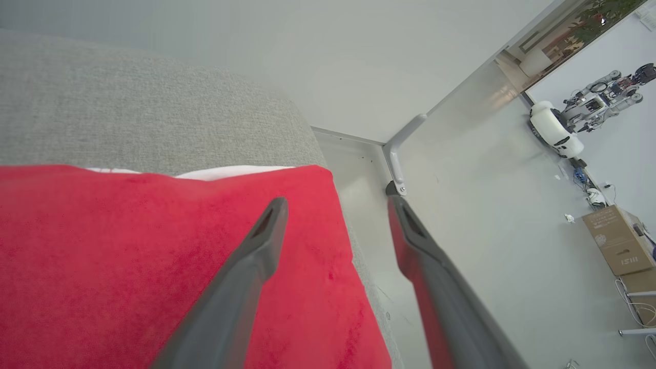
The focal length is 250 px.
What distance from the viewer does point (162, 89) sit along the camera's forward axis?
220 millimetres

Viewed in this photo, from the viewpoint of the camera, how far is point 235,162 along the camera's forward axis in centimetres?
21.7

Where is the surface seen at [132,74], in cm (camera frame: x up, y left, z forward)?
(9.3, 16.7, 21.4)

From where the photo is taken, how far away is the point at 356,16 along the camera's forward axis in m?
0.54

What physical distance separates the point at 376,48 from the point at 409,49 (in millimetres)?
90

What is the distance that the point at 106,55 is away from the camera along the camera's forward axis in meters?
0.21

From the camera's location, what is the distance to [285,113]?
0.29 metres

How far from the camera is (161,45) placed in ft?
1.57

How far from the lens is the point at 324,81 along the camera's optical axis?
0.62 meters

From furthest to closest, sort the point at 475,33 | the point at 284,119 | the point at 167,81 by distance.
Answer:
the point at 475,33
the point at 284,119
the point at 167,81

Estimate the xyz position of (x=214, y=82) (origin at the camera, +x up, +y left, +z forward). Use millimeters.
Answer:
(102, 114, 258)

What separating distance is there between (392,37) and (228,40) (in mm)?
365

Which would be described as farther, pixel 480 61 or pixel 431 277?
pixel 480 61

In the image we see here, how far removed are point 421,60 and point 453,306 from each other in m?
0.72

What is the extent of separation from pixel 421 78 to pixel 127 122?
2.336 ft

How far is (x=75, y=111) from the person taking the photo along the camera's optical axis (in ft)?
0.56

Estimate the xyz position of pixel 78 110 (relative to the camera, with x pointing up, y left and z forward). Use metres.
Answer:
(0.051, 0.177, 0.173)

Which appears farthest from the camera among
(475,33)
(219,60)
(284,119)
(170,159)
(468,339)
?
(475,33)

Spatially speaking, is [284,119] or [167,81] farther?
[284,119]

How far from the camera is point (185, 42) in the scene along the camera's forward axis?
0.48 m

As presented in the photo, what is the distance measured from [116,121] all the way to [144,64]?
0.08 meters

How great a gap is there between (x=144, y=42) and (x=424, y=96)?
28.07 inches

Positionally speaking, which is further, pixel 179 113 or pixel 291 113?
pixel 291 113
